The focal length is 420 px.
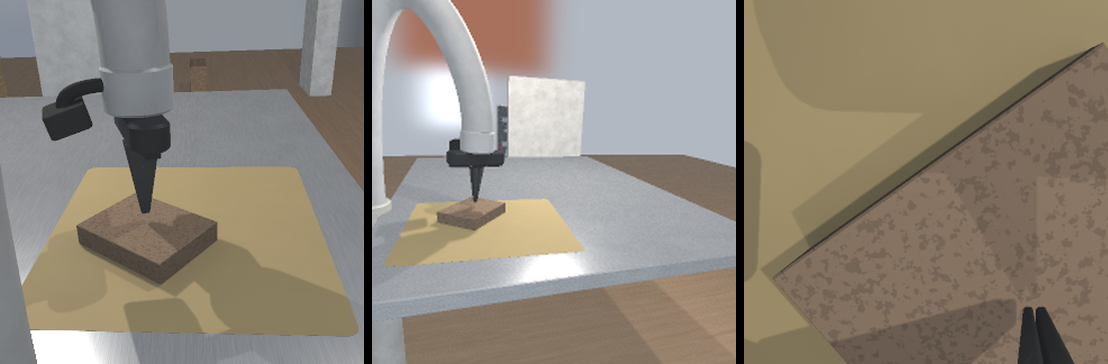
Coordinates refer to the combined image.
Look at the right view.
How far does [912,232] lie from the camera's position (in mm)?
129

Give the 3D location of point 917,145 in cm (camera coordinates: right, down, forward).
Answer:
(-0.2, -1.3, 14.9)

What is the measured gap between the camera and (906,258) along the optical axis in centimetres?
13.2

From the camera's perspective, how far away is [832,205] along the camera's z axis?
0.162 m

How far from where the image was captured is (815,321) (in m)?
0.144

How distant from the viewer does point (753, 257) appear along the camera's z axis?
174 mm

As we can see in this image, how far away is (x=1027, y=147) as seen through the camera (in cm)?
11.5

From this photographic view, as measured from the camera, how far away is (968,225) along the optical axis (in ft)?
0.409

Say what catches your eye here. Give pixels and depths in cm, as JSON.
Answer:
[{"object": "box", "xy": [1013, 241], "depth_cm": 12.3}]

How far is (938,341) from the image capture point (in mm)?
136
